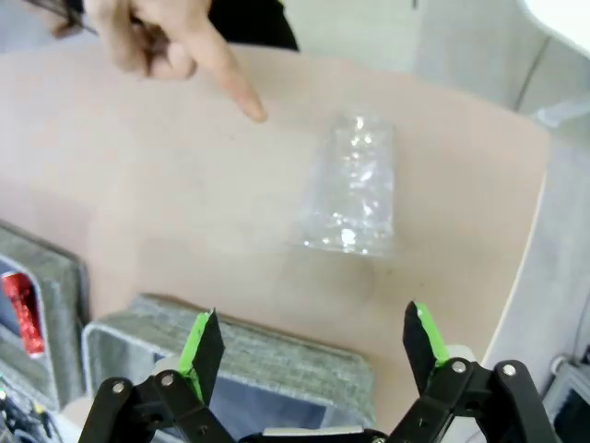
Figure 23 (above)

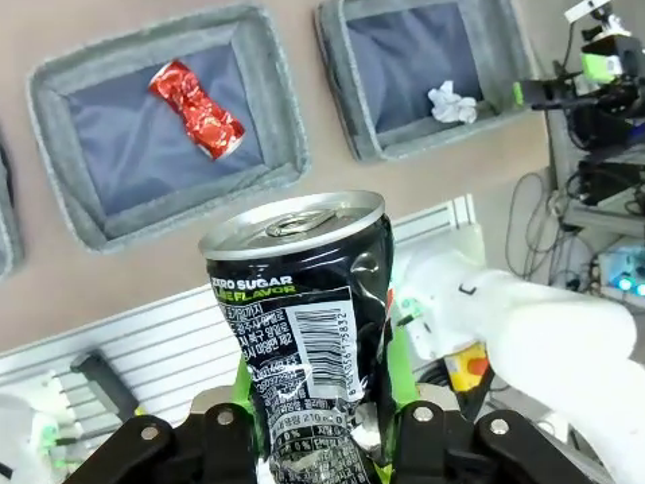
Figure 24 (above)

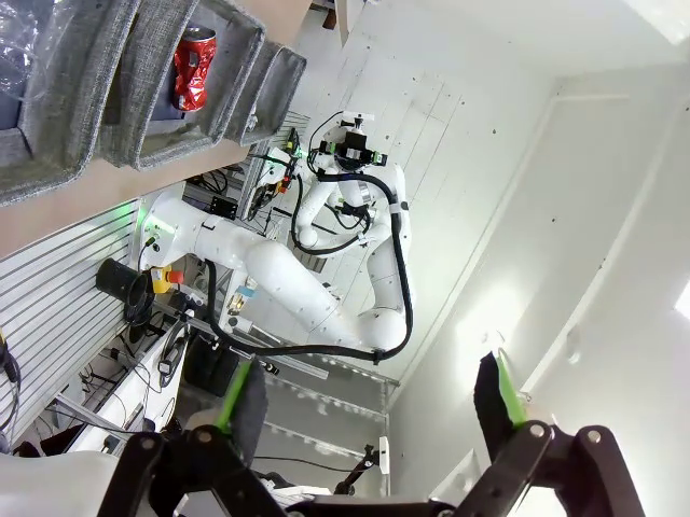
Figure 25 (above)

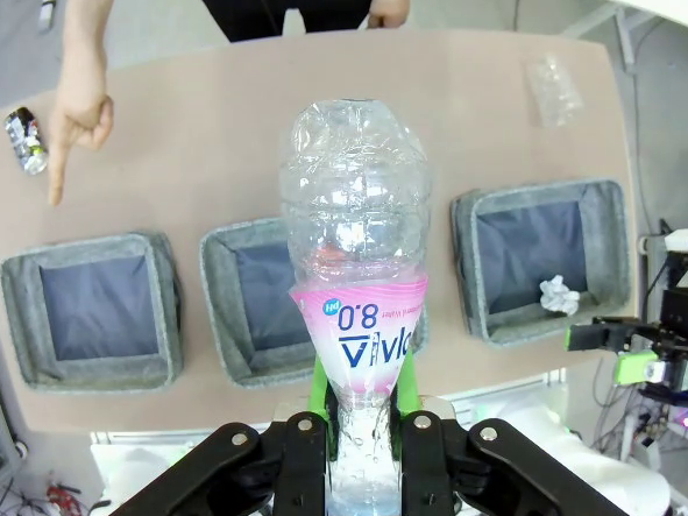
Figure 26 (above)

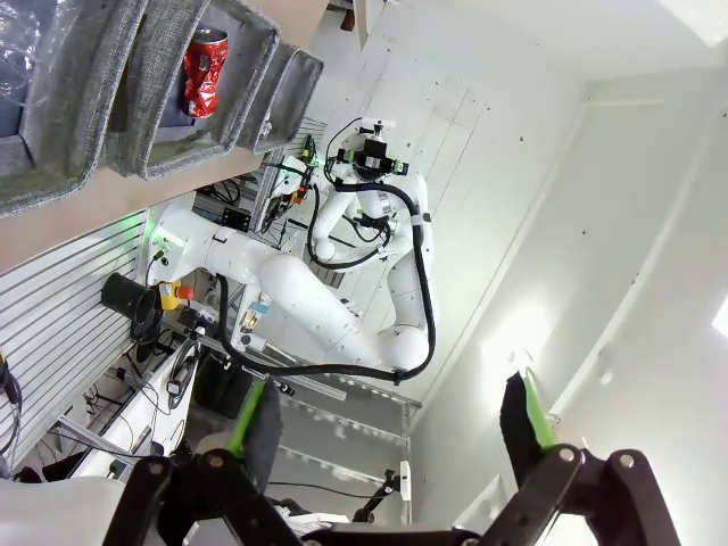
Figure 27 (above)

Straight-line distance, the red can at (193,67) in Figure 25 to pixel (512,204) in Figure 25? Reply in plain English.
The real-world distance between the red can at (193,67) in Figure 25 and pixel (512,204) in Figure 25 is approximately 137.6 inches.
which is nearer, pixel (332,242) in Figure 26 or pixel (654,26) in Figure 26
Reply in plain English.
Comparing how far pixel (332,242) in Figure 26 and pixel (654,26) in Figure 26 are from the camera, the nearer is pixel (332,242) in Figure 26.
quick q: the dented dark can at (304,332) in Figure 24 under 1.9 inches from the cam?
No.
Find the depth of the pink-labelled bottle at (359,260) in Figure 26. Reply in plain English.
Looking through the camera, the pink-labelled bottle at (359,260) in Figure 26 is about 4.6 inches away.
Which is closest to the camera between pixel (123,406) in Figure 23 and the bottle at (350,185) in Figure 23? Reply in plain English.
Of pixel (123,406) in Figure 23 and the bottle at (350,185) in Figure 23, the one in front from the camera's view is pixel (123,406) in Figure 23.
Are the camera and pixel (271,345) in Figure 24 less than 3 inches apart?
No.
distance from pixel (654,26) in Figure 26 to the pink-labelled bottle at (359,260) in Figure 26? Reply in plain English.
The distance from pixel (654,26) in Figure 26 to the pink-labelled bottle at (359,260) in Figure 26 is 99.5 inches.
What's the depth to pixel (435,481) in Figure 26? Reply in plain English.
The scene depth at pixel (435,481) in Figure 26 is 3.3 inches.
